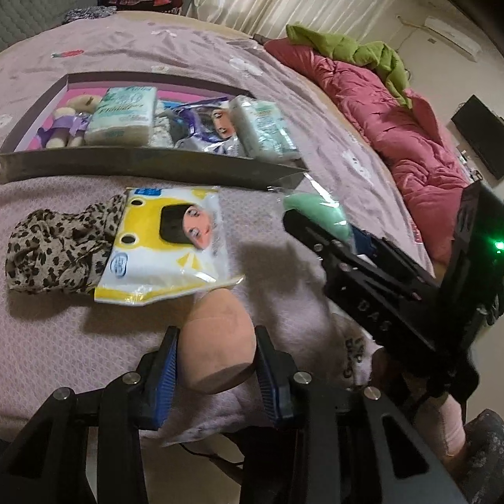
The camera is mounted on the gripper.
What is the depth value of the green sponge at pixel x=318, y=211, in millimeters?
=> 156 mm.
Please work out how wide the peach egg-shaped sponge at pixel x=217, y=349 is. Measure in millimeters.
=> 35 mm.
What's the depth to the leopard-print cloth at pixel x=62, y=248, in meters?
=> 0.11 m.
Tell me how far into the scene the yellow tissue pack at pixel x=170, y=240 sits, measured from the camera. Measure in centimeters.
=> 13 cm.
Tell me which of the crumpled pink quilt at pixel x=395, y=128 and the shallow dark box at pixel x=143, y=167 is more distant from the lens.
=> The crumpled pink quilt.
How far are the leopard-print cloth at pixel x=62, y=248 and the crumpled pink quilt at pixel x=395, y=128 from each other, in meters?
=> 0.94 m.
